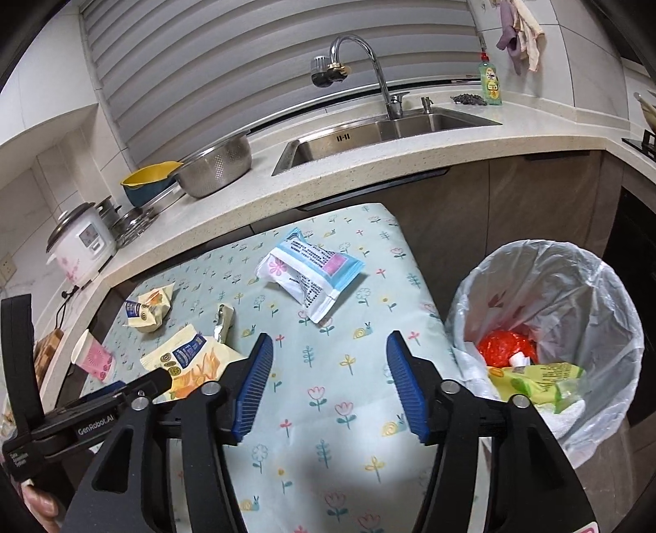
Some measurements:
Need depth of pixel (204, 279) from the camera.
roughly 42.0 cm
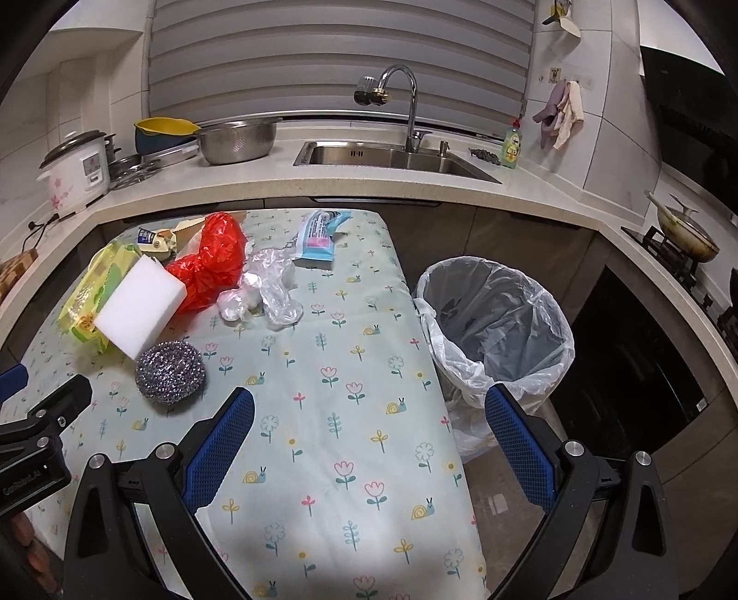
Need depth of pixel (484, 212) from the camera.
roughly 64.8 cm
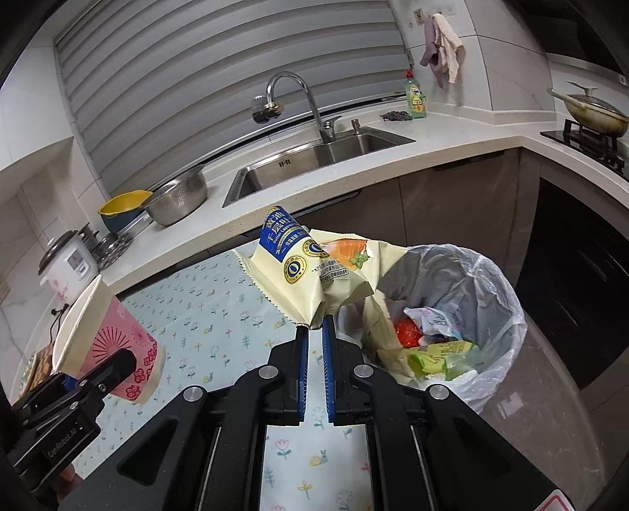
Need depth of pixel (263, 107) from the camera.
roughly 62.7 cm
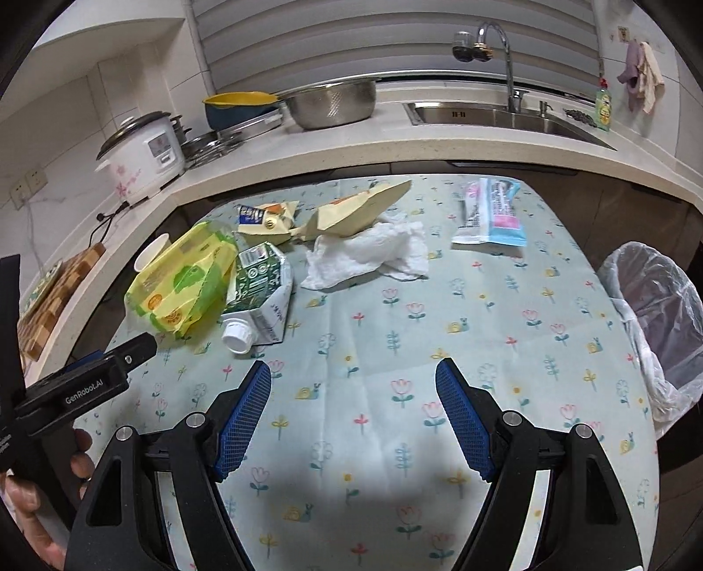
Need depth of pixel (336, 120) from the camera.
roughly 55.6 cm
